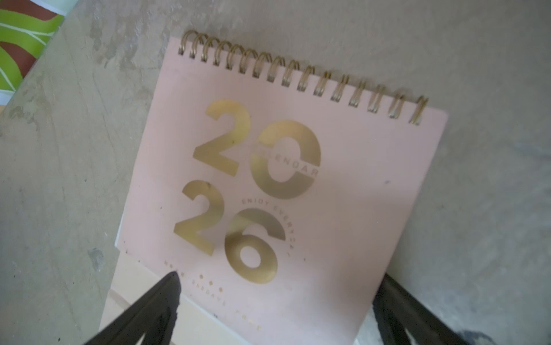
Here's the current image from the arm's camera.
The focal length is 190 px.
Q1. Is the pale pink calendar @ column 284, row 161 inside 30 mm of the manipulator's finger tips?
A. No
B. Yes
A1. A

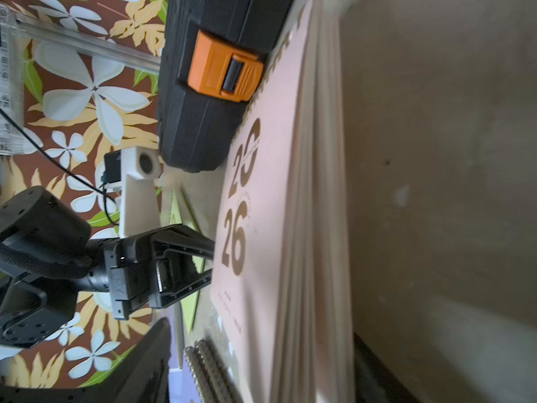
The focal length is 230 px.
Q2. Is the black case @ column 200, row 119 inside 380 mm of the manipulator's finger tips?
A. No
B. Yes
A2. B

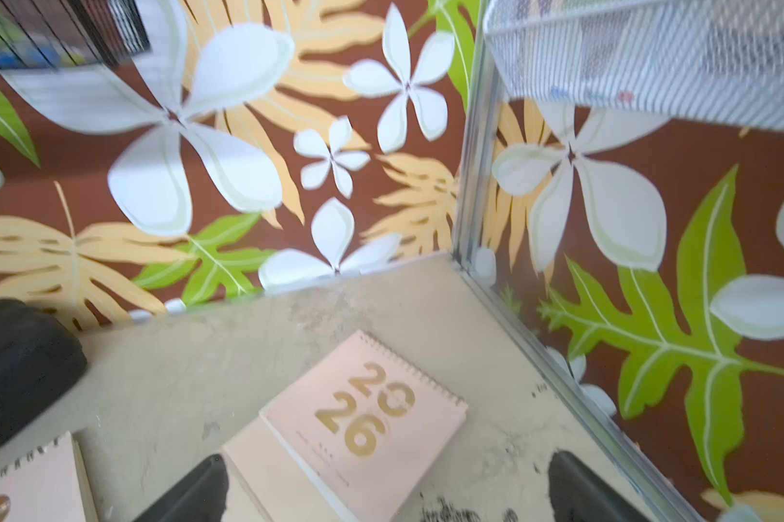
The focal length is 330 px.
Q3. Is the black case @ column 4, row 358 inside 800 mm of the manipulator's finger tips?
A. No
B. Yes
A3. B

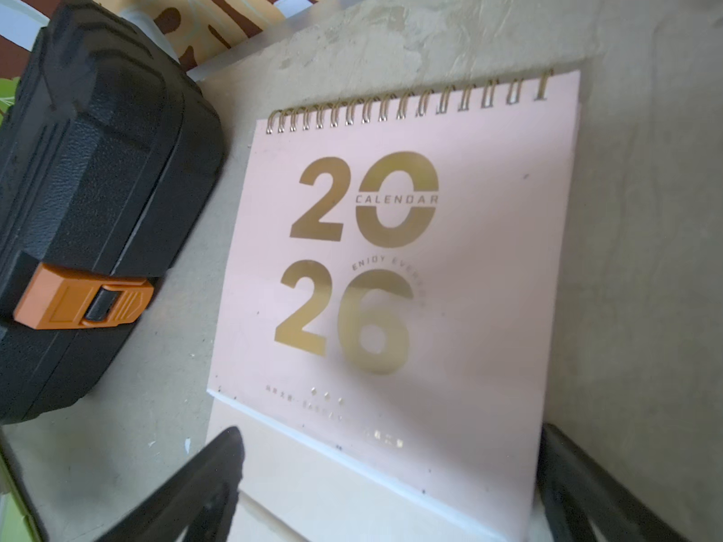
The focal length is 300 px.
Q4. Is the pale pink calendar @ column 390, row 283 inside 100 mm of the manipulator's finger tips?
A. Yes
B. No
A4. A

